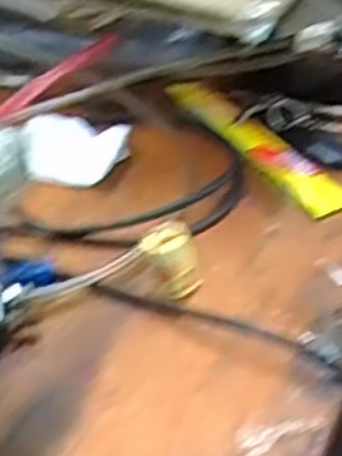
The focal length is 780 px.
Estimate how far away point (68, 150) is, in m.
0.551
